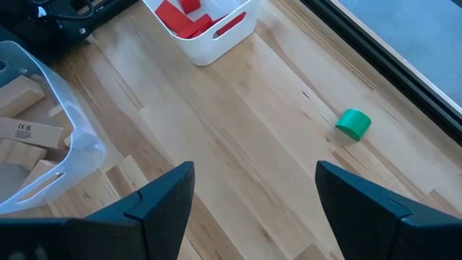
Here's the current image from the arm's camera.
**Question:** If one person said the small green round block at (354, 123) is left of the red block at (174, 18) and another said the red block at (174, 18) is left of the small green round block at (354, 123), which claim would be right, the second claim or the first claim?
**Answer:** The second claim.

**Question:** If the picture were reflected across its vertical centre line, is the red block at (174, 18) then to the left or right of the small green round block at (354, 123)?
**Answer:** Right.

